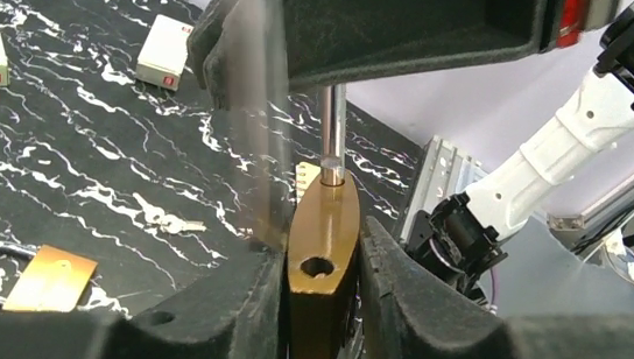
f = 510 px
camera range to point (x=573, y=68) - 71.1 centimetres
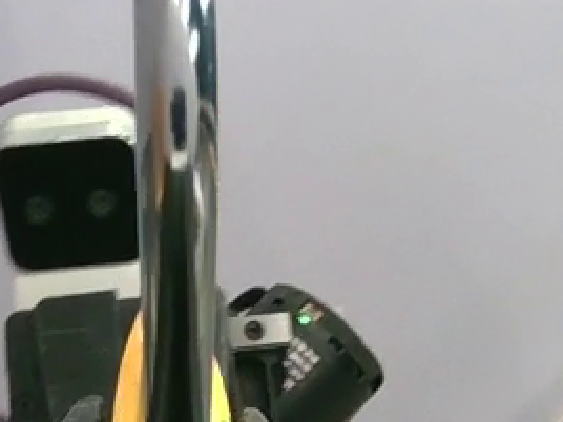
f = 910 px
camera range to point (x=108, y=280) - 26.8 centimetres
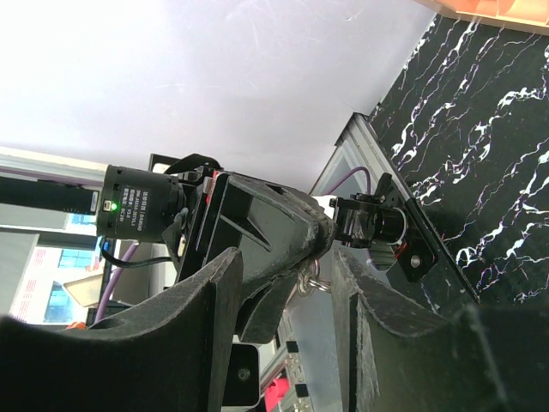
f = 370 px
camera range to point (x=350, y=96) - 79.9 centimetres
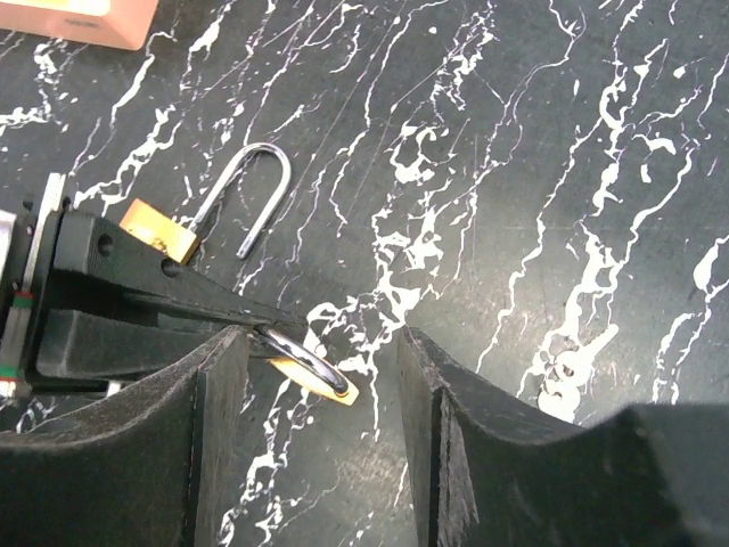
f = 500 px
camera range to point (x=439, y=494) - 8.6 centimetres
